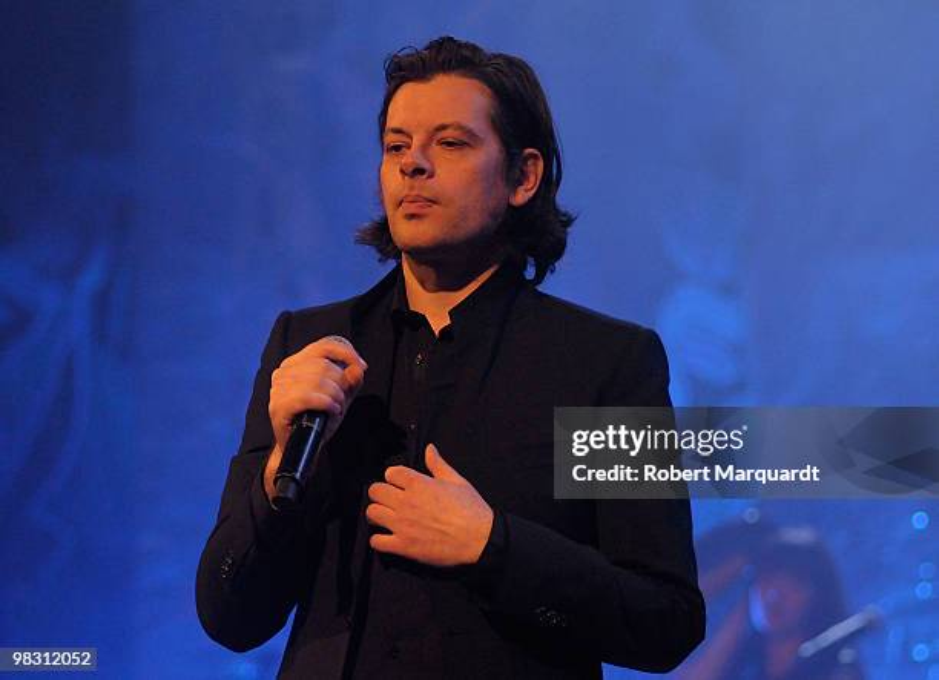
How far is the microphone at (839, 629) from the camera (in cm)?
427.7
